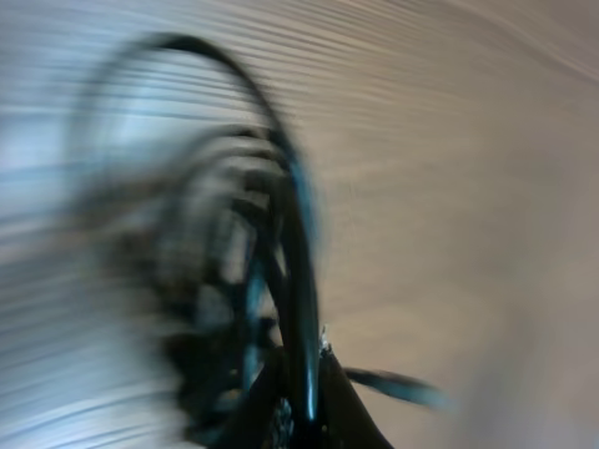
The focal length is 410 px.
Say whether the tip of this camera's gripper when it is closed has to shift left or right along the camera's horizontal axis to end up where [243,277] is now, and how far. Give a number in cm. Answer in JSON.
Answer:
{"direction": "left", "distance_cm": 3.0}

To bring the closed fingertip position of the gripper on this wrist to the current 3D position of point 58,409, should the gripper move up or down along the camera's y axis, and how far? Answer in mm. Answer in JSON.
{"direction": "down", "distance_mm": 44}

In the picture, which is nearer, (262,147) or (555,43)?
(262,147)

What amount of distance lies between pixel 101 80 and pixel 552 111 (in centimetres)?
42.5

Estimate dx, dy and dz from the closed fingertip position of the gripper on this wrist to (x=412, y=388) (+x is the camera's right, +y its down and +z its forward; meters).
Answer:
(0.091, 0.101, 0.235)

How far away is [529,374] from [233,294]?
0.44m

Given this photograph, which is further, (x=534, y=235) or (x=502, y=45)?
(x=534, y=235)

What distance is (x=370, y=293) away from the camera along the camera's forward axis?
0.917ft

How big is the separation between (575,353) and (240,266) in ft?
1.93

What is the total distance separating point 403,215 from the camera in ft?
0.95

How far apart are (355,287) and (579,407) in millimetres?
594

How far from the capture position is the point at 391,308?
297 millimetres

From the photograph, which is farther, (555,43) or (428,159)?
(555,43)

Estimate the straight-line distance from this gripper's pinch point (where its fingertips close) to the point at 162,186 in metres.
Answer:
0.12

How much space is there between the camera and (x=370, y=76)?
24.9cm

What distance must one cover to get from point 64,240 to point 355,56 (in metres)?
0.18

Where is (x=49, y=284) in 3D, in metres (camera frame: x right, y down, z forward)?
(-0.099, 0.024, 0.163)

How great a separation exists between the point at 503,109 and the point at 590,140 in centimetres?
22.6

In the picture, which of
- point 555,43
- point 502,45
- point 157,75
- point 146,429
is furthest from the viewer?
point 555,43

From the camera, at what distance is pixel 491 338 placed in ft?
1.32

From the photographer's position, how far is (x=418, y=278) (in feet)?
1.02

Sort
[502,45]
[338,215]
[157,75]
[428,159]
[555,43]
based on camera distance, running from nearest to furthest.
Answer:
[157,75]
[338,215]
[428,159]
[502,45]
[555,43]

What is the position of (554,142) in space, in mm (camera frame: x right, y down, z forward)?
(273, -88, 424)

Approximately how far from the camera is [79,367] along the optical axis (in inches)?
6.85

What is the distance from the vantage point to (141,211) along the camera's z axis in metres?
0.18

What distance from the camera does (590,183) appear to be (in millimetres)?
510

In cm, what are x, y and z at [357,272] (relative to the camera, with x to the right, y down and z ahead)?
(3.9, 3.2, 26.9)
